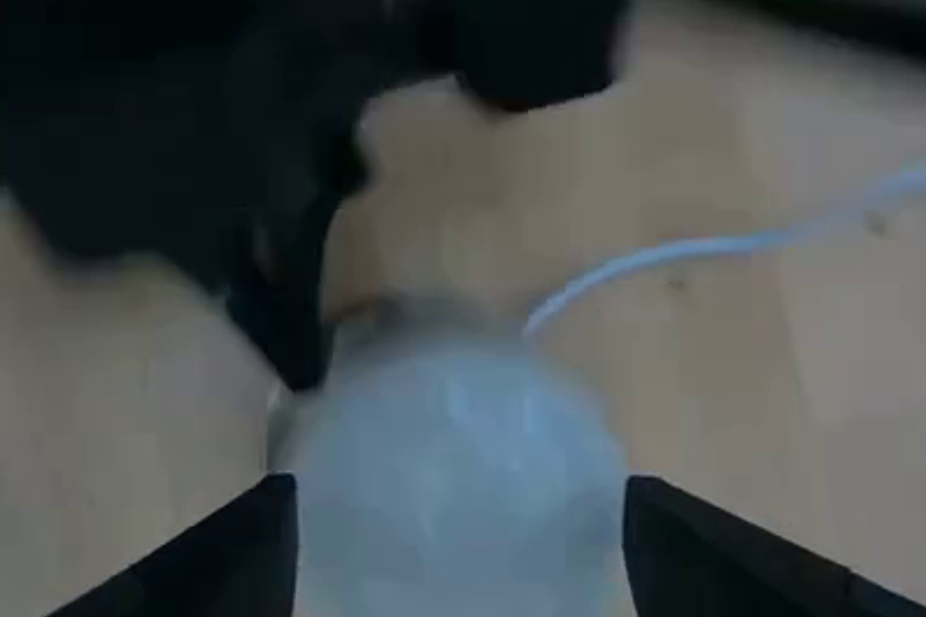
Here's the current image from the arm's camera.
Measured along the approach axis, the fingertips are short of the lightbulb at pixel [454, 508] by 1.1 centimetres.
